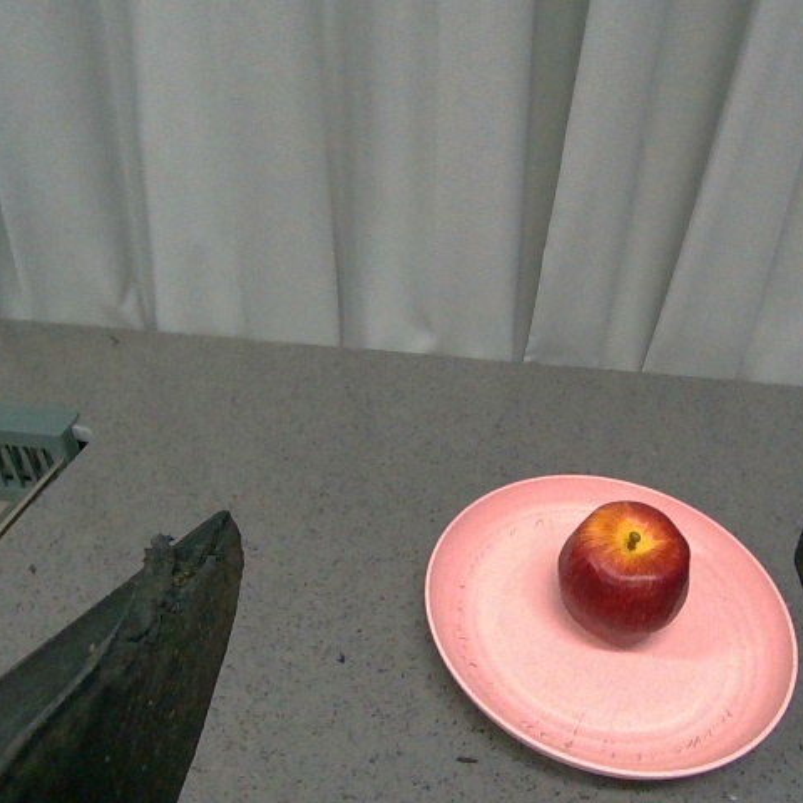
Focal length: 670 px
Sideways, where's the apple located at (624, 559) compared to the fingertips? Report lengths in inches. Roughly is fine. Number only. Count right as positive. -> +4
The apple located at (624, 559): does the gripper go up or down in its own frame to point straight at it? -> down
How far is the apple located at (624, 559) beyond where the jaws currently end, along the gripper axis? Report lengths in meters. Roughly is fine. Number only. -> 0.21
